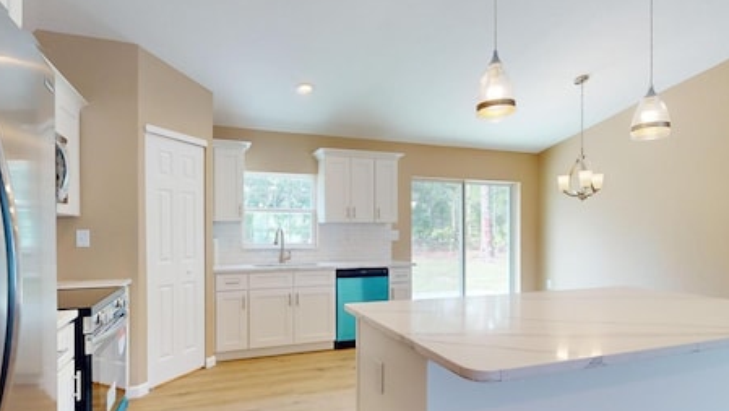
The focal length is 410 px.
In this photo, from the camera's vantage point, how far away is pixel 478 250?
5957 mm

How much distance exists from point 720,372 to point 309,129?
3.99 m

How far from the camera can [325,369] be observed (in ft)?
11.6

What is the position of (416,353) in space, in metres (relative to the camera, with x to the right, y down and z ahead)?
(0.17, 0.50, 1.35)

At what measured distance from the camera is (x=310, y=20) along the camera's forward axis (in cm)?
294

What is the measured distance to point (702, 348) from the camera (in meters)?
1.32

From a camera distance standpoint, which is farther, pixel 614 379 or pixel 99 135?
pixel 99 135

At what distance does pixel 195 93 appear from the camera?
3.56 meters

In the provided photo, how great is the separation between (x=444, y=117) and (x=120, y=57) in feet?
10.6

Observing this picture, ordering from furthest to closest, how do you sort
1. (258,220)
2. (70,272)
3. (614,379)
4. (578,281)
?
(578,281) → (258,220) → (70,272) → (614,379)

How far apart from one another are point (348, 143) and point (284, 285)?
199 centimetres

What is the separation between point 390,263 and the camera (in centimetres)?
453

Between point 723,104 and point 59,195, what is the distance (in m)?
5.57

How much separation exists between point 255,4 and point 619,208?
4626 millimetres

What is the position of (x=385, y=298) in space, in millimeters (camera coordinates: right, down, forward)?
(215, 1019, 4410)

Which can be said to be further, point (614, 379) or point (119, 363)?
point (119, 363)

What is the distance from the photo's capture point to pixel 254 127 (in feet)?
15.0

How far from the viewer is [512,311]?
1778mm

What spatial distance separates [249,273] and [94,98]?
6.27ft

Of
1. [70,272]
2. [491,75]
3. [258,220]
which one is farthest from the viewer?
[258,220]

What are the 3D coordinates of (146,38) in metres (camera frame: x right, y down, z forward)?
(-1.58, -1.20, 2.94)

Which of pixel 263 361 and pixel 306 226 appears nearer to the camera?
pixel 263 361

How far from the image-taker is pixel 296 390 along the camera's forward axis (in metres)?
3.05
